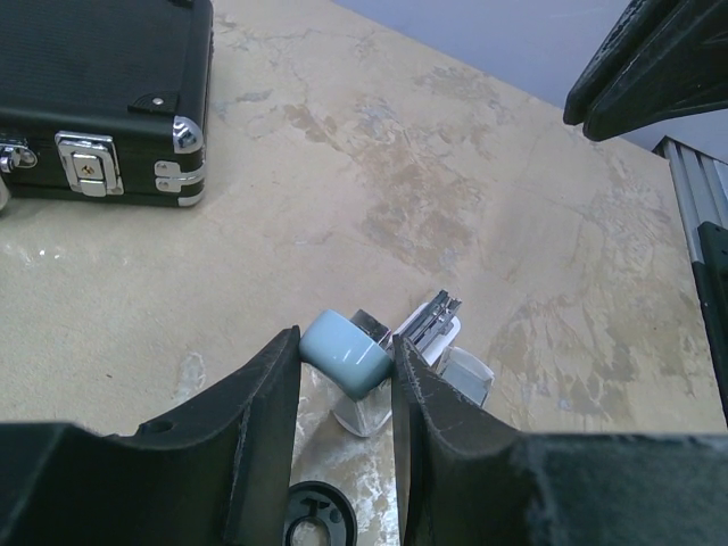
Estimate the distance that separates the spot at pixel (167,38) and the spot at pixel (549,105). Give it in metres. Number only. 0.471
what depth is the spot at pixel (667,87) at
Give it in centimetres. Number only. 13.4
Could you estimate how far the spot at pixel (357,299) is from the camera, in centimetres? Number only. 28.7
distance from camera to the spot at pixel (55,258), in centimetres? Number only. 24.6
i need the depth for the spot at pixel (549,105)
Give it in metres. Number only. 0.581
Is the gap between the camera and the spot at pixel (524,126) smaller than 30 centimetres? No.
